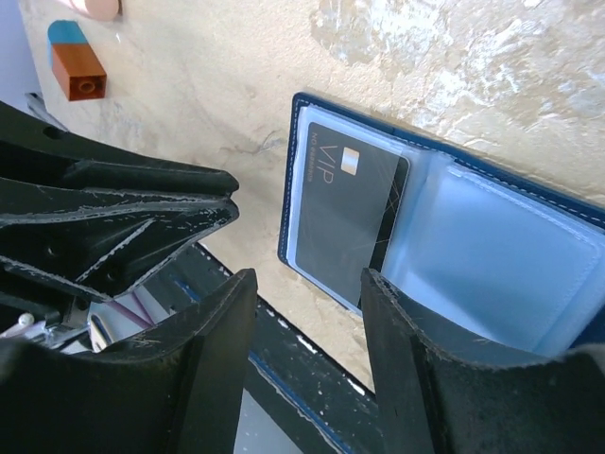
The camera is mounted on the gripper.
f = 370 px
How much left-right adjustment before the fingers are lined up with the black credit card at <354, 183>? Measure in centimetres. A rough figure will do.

2 cm to the right.

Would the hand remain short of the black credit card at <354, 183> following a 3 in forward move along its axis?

No.

